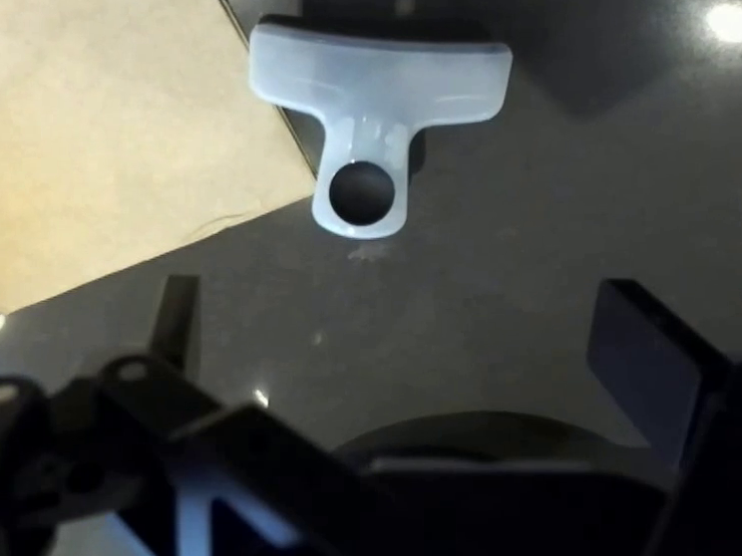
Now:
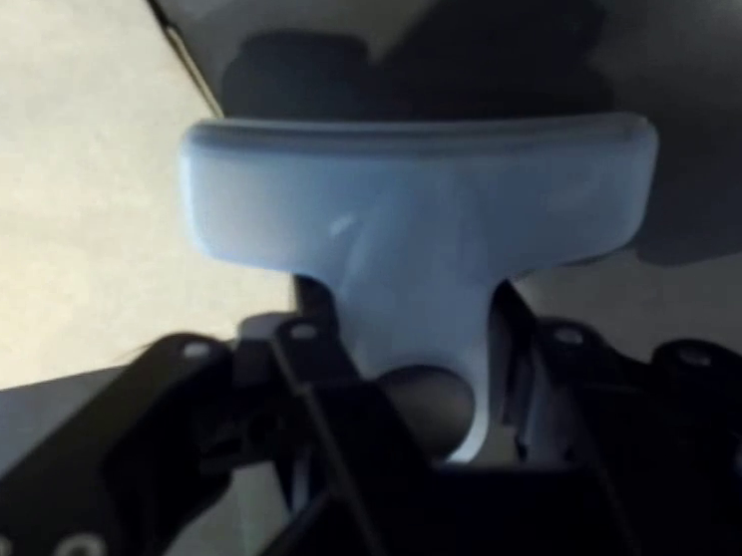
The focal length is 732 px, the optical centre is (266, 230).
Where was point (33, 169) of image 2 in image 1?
[136, 97]
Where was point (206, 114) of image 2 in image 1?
[243, 51]
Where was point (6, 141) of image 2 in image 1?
[121, 79]
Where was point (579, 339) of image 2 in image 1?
on the gripper
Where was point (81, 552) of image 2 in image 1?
on the gripper
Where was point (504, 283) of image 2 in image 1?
[423, 133]
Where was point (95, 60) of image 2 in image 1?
[178, 21]
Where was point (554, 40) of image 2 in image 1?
out of view
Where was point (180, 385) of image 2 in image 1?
on the gripper
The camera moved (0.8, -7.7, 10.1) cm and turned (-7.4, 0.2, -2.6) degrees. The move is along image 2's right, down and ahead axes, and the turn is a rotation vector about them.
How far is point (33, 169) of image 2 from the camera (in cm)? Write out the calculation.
Match in image 1: (136, 97)
Lens distortion: small
Corrected for the turn = (136, 97) rotated by (7.4, -0.2, 2.6) degrees = (138, -10)
Parallax in y = -10 − 169 = -179 px
Pixels from centre = -10 − 230 = -240 px
Depth = (focal length × move down − pixels from centre × move ahead) ÷ parallax = (732 × (-7.7) − (-240) × 10.1) ÷ (-179) = (-5636.4 − (-2424)) ÷ (-179) = -3212.4 ÷ (-179) = 17.9 cm
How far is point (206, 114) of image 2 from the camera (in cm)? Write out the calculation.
Match in image 1: (243, 51)
Lens distortion: small
Corrected for the turn = (243, 51) rotated by (7.4, -0.2, 2.6) degrees = (250, -54)
Parallax in y = -54 − 114 = -168 px
Pixels from centre = -54 − 230 = -284 px
Depth = (focal length × move down − pixels from centre × move ahead) ÷ parallax = (732 × (-7.7) − (-284) × 10.1) ÷ (-168) = (-5636.4 − (-2868.4)) ÷ (-168) = -2768 ÷ (-168) = 16.5 cm
